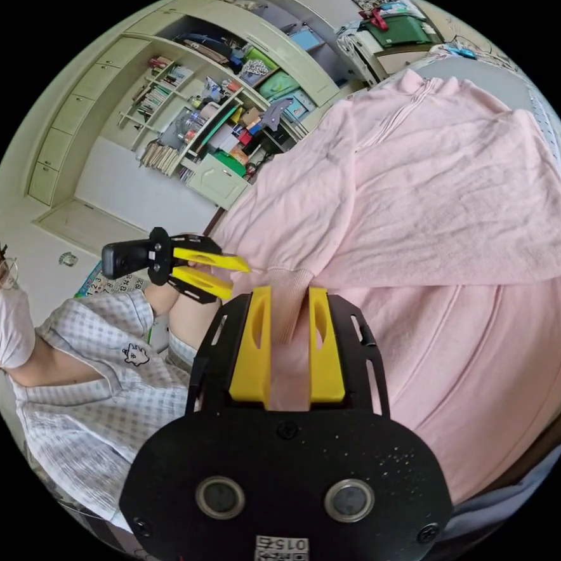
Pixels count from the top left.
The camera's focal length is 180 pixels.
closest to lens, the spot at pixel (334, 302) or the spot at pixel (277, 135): The spot at pixel (334, 302)
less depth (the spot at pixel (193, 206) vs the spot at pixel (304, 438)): The spot at pixel (304, 438)
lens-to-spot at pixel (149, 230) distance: 2116 millimeters
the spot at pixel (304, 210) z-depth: 243 millimeters
